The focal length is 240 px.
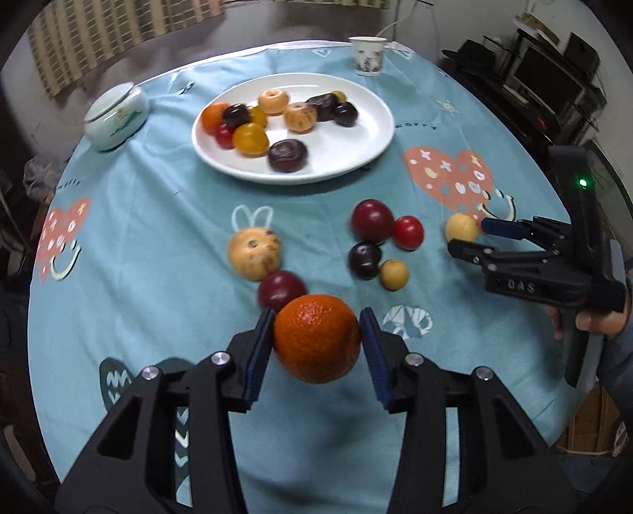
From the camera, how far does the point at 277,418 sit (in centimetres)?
15.2

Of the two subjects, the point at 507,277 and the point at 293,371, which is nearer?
the point at 293,371

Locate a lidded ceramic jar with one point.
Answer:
[117, 115]

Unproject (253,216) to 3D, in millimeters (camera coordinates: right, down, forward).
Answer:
(-60, -33, 226)

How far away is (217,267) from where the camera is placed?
207 mm

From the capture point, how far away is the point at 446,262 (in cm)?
21.8

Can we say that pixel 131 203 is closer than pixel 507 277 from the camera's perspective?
No

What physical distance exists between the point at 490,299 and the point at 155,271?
0.338 meters

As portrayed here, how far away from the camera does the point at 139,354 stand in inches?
6.35

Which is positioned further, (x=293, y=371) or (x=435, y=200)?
(x=435, y=200)

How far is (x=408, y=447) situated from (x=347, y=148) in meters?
0.286

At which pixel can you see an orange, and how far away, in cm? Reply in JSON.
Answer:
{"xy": [317, 344], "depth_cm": 9.9}

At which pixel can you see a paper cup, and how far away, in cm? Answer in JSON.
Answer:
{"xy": [367, 55], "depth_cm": 34.3}

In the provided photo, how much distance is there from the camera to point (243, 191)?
0.242 m

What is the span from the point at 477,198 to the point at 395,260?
168 mm

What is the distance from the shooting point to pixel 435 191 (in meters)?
0.253

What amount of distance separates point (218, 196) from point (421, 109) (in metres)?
0.347

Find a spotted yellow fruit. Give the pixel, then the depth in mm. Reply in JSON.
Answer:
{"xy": [254, 252], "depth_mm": 184}

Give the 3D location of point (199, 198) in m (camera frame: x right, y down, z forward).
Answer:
(-0.126, -0.056, 0.236)

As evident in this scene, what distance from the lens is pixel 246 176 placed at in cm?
21.1

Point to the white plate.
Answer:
(356, 154)

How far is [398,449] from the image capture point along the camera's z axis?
0.140 metres

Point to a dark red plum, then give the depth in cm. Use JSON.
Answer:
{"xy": [280, 290], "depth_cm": 16.8}
